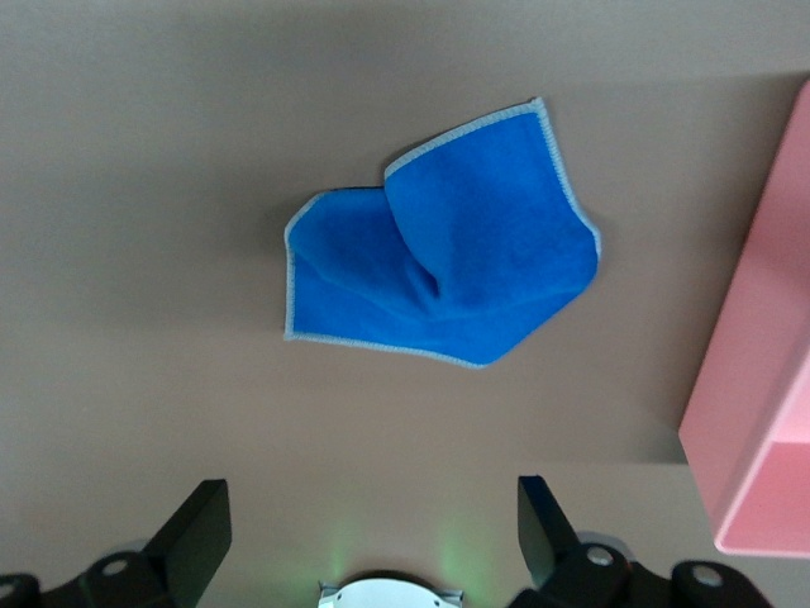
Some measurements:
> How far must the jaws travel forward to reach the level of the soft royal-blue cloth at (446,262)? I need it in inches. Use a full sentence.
The forward offset of the soft royal-blue cloth at (446,262) from the gripper's fingertips along the gripper's pointing direction is 6.5 in.
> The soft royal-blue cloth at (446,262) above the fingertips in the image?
Yes.
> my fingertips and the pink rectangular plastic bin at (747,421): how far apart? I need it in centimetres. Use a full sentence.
Measured from the fingertips, the pink rectangular plastic bin at (747,421) is 28.0 cm away.
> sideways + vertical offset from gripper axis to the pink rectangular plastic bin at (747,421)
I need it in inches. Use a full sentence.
To line the gripper up with the pink rectangular plastic bin at (747,421) in its own frame, it should move 9.2 in to the right and 1.3 in down.
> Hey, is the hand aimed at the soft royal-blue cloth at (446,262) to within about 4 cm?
No.
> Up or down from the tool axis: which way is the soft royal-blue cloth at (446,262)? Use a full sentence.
To aim directly at the soft royal-blue cloth at (446,262), the end effector must shift, in its own frame, up.
